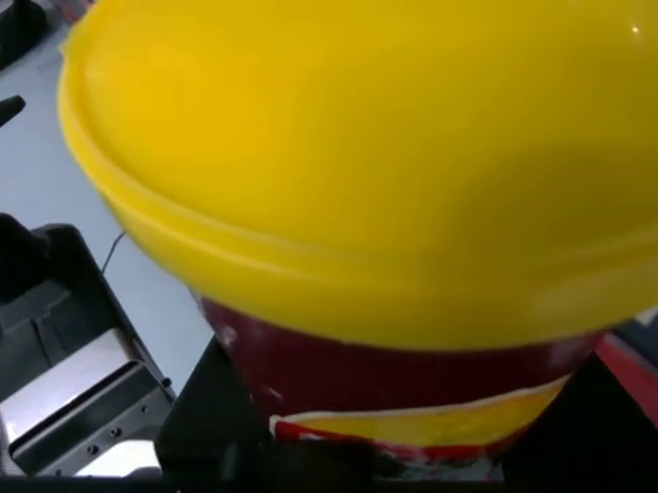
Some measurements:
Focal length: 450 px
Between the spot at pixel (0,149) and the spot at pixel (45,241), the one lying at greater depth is the spot at pixel (0,149).
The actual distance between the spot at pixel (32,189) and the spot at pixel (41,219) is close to 0.19 meters.
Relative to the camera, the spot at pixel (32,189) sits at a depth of 1.92 meters.
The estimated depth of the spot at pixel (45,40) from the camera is 2.53 meters.
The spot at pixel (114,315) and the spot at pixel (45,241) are 0.15 meters apart.
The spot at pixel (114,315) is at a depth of 0.56 meters.
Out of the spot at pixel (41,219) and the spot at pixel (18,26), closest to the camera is the spot at pixel (41,219).
